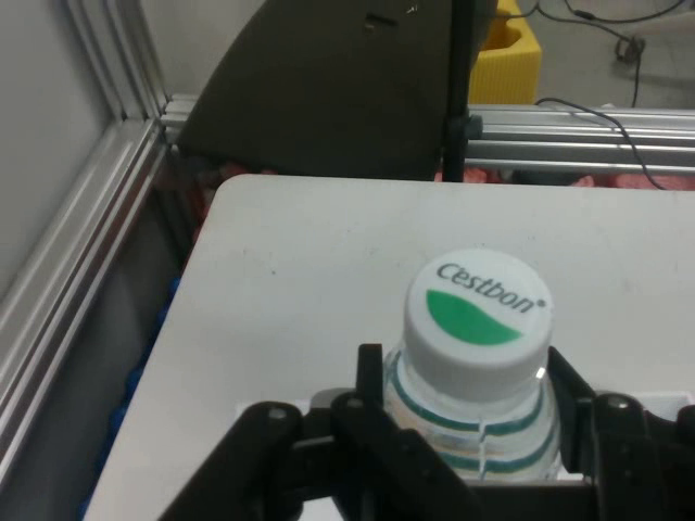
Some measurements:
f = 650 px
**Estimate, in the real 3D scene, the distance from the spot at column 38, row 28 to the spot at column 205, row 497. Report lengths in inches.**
Approx. 29.5 in

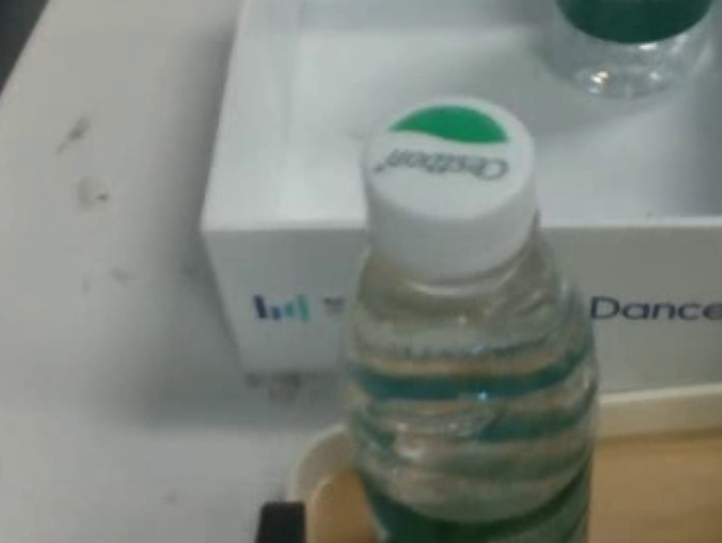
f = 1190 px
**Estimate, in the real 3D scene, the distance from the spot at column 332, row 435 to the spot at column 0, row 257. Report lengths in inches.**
Approx. 6.7 in

